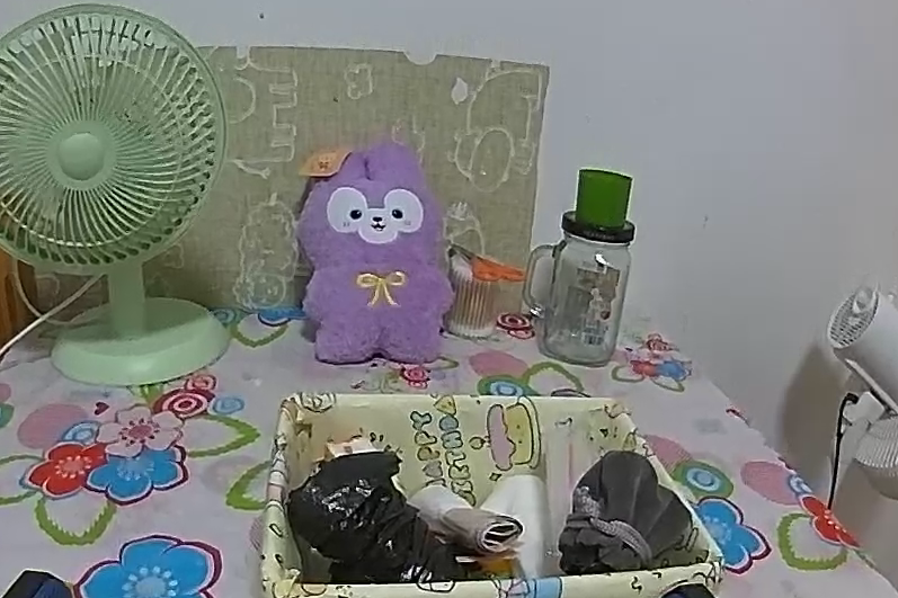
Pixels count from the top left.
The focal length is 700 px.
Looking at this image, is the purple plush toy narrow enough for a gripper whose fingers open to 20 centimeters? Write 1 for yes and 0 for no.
1

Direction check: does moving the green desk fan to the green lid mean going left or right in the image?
right

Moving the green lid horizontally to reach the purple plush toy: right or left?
left

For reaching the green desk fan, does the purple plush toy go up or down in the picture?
up

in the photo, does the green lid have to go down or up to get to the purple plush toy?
down

